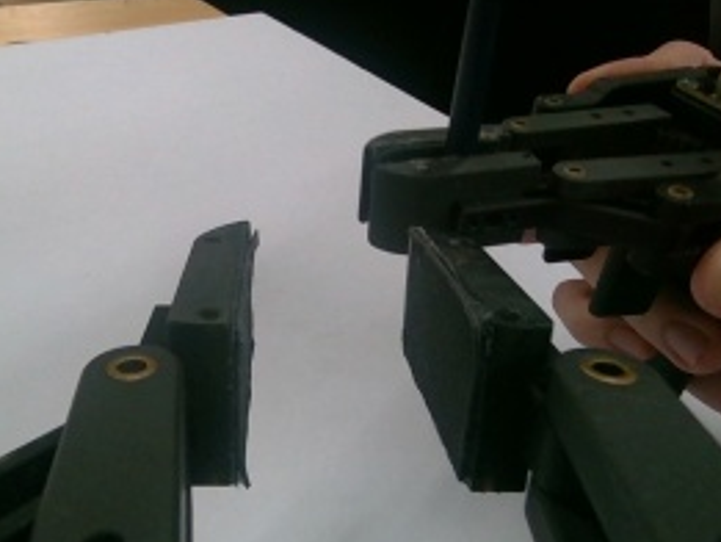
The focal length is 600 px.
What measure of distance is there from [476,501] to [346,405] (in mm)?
62

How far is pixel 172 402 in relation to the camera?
6.5 cm

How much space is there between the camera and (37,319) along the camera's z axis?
221 mm

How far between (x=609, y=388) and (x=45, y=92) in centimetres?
36.8

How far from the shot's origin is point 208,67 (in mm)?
447

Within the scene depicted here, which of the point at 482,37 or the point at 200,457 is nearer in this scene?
the point at 200,457

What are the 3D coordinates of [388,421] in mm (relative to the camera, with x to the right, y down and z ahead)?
(11, 63, 255)

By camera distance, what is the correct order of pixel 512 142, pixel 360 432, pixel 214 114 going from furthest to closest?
pixel 214 114 → pixel 360 432 → pixel 512 142

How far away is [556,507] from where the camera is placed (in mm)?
79

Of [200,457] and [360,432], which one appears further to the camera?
[360,432]

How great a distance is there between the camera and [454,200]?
5.78 inches

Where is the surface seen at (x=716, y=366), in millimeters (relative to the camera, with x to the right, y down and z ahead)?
(101, 27, 189)

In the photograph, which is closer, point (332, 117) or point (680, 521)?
point (680, 521)

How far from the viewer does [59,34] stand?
44.0 cm

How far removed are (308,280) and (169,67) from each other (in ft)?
0.744

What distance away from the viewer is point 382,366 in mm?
278

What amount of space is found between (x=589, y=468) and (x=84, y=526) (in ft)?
0.166

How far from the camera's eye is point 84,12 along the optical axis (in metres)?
0.488

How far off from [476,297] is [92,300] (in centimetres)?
20.2

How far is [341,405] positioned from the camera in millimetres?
251

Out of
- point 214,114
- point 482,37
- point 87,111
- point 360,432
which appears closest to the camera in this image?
point 482,37

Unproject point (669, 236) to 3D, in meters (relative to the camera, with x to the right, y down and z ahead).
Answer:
(0.071, -0.008, 0.150)

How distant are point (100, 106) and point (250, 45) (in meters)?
0.191
